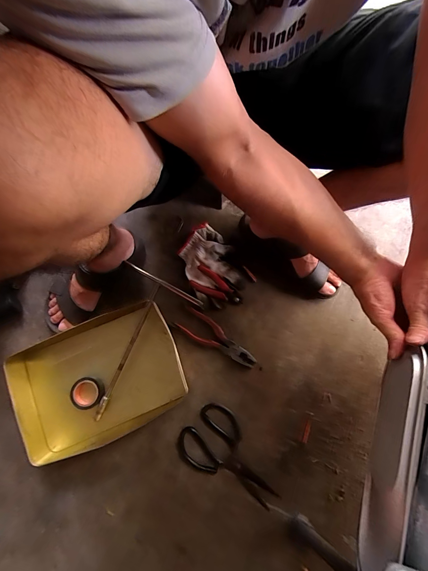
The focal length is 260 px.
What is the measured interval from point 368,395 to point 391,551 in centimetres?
31.8

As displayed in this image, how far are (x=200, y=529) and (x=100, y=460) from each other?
0.23 metres

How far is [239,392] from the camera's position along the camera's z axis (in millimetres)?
548

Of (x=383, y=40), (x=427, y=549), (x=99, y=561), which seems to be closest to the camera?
(x=427, y=549)

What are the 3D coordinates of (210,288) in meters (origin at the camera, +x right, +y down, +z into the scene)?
(-0.008, 0.007, 0.580)

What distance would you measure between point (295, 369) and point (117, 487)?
0.42 metres

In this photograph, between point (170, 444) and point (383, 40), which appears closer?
point (383, 40)

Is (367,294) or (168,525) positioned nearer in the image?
(367,294)

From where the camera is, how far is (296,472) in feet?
1.71

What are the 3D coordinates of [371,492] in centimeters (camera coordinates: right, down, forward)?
(19.0, 24.9, 31.7)

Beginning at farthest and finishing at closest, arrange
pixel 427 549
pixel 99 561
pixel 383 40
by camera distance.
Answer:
pixel 99 561 > pixel 383 40 > pixel 427 549

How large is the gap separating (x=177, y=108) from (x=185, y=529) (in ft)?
2.21

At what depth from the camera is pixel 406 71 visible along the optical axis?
307 millimetres

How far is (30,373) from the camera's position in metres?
0.54

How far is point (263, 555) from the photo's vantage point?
49.3 centimetres

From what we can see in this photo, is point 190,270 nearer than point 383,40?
No

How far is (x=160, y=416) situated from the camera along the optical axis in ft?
1.74

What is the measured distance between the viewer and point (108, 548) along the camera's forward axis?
491mm

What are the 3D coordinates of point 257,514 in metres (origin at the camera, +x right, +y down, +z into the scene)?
(0.084, 0.440, 0.507)

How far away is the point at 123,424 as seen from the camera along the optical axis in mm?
518

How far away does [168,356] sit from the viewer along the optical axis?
557 millimetres

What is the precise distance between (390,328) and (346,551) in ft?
1.61

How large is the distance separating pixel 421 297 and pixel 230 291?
338 millimetres
